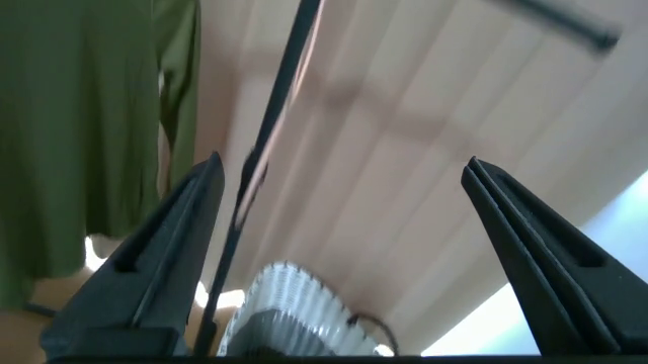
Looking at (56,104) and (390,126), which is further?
(390,126)

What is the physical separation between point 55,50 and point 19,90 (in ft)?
0.235

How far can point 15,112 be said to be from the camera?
1.493 feet

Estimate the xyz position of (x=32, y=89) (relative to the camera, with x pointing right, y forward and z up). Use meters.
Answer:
(-0.401, 0.454, 0.128)

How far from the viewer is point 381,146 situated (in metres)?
0.750

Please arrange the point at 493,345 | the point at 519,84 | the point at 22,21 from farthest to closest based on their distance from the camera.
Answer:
1. the point at 493,345
2. the point at 519,84
3. the point at 22,21

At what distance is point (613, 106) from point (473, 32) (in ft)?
0.938

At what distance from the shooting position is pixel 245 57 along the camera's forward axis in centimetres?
65.9

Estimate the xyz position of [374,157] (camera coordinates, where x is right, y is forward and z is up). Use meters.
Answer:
(0.122, 0.769, 0.058)

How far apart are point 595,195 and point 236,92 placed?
2.569 feet

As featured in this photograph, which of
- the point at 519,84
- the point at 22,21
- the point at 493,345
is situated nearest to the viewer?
the point at 22,21

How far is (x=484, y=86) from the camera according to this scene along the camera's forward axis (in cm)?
63.6

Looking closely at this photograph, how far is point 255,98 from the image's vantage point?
714 mm

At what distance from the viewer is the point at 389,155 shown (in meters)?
0.755

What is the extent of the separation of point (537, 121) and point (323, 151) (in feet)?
1.455

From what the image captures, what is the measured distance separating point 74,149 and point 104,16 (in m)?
0.231

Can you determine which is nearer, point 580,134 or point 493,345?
point 580,134

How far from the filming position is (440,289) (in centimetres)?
93.3

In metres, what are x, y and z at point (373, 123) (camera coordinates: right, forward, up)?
(0.114, 0.734, 0.129)

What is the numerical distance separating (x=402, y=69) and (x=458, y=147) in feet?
0.675

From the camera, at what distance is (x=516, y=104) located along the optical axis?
2.082 ft

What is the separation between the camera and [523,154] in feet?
2.218

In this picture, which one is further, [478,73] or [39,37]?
[478,73]
